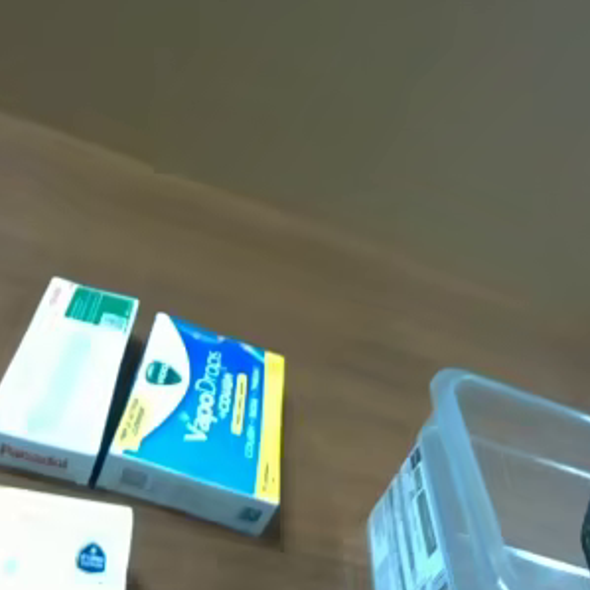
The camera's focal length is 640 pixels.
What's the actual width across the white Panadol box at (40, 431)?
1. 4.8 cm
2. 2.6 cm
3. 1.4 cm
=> 1
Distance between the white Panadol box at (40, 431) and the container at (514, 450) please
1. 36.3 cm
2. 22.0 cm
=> 2
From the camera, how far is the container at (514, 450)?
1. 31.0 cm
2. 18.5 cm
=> 1
